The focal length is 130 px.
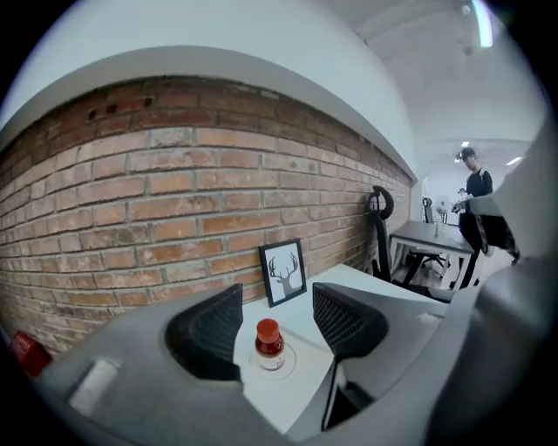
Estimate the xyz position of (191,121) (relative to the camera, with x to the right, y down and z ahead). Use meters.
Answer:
(-0.231, -0.263, 0.256)

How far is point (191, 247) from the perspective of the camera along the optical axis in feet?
0.998

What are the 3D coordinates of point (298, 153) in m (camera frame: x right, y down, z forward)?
(0.068, -0.241, 0.435)

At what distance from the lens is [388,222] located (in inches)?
40.12

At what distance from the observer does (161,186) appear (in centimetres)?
25.1

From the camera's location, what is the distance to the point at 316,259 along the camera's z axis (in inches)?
21.28

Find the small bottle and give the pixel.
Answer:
(268, 343)

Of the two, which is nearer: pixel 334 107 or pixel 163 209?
pixel 163 209

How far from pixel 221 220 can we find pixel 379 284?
0.629 metres

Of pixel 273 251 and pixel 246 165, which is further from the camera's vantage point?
pixel 273 251

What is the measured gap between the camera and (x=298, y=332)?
0.950 ft

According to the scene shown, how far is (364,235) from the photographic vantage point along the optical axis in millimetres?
755

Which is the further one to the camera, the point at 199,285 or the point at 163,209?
the point at 199,285

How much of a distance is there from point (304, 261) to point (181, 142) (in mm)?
562

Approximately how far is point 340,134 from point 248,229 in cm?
61.7

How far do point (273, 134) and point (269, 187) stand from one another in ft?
0.581

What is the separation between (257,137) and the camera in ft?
1.164

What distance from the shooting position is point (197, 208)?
0.993 ft
